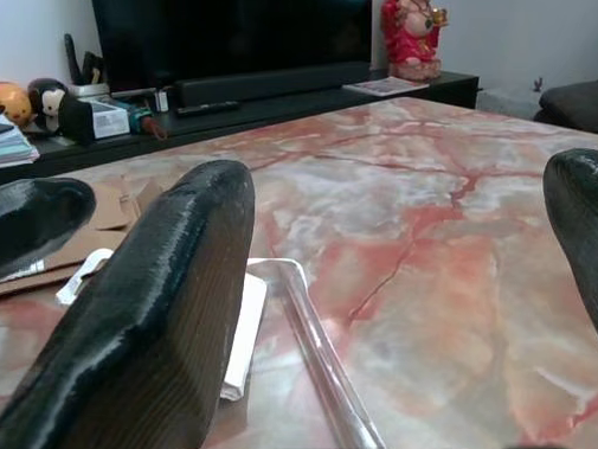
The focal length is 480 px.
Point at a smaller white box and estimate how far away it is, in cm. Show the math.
Position in the image: (111, 119)
Edge pixels: (94, 119), (127, 113)
Span in the image = √((127 − 94)² + (119 − 113)²) = 34 px
Actual span ≈ 7.5 cm
Depth = focal length × actual span / span in the image = 480 × 7.5 / 34 = 105.9 cm
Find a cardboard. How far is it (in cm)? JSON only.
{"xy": [119, 209], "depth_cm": 43.2}
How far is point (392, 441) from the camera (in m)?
0.22
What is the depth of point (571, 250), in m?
0.09
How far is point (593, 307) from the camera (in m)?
0.08
